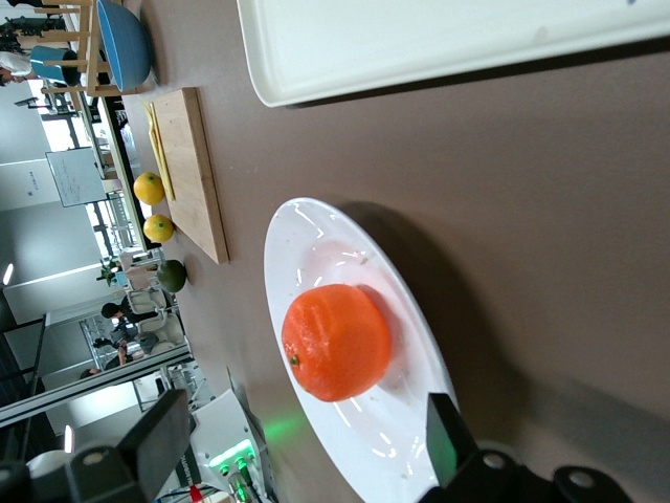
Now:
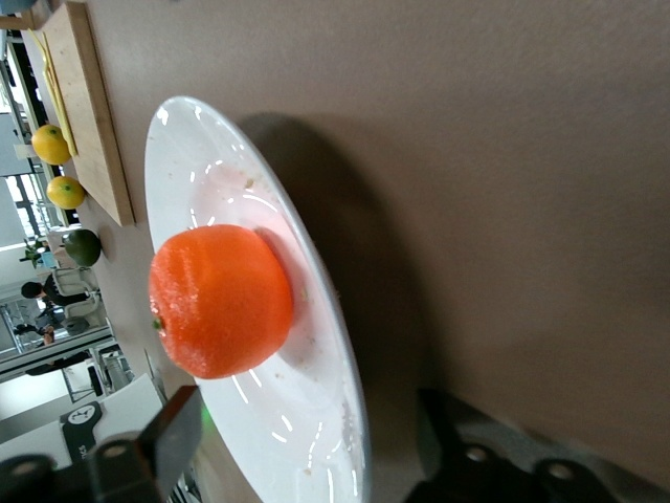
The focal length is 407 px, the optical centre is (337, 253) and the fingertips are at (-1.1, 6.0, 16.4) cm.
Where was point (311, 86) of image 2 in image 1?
[407, 190]
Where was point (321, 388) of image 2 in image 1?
[413, 410]
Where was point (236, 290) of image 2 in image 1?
[355, 337]
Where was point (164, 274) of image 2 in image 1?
[301, 325]
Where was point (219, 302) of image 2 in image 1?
[343, 347]
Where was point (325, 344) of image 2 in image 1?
[418, 376]
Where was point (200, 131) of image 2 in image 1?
[319, 218]
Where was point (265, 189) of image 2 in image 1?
[376, 263]
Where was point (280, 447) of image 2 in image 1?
[379, 459]
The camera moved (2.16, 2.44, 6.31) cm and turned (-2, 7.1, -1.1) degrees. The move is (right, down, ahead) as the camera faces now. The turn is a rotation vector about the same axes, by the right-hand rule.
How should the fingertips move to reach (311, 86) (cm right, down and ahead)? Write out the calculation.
Same point in image 1: (407, 190)
Lens distortion: small
Corrected for the turn = (407, 190) rotated by (2, -7.1, 1.1) degrees = (357, 177)
Shift in y = 177 - 86 = 91 px
Pixels from centre = 177 - 253 = -76 px
Depth = (focal length × move down - pixels from centre × move ahead) / shift = (407 × 2.44 - (-76) × 6.31) / 91 = (993.08 - (-479.56)) / 91 = 1472.64 / 91 = 16.2 cm
Right of the camera = (x - centre x) × depth / focal length = (311 - 337) × 16.2 / 407 = -1.0 cm
Down from the camera = (y - centre y) × depth / focal length = (86 - 253) × 16.2 / 407 = -6.6 cm
From the fingertips = (right, down, depth) - fingertips = (-1.0, -6.6, 16.2) - (-1.1, 6.0, 16.4) = (0.1, -12.6, -0.2) cm
Would the fingertips close on that exact spot? no
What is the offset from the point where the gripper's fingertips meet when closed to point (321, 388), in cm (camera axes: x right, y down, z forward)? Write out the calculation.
Same point in image 1: (413, 410)
Lens distortion: small
Corrected for the turn = (413, 410) rotated by (2, -7.1, 1.1) degrees = (358, 393)
Shift in x = 358 - 321 = 37 px
Pixels from centre = 358 - 337 = 21 px
Depth = (focal length × move right - pixels from centre × move ahead) / shift = (407 × 2.16 - 21 × 6.31) / 37 = (879.12 - 132.51) / 37 = 746.61 / 37 = 20.2 cm
Right of the camera = (x - centre x) × depth / focal length = (321 - 337) × 20.2 / 407 = -0.8 cm
Down from the camera = (y - centre y) × depth / focal length = (388 - 253) × 20.2 / 407 = 6.7 cm
From the fingertips = (right, down, depth) - fingertips = (-0.8, 6.7, 20.2) - (-1.1, 6.0, 16.4) = (0.3, 0.7, 3.8) cm
Would the fingertips close on that exact spot? no
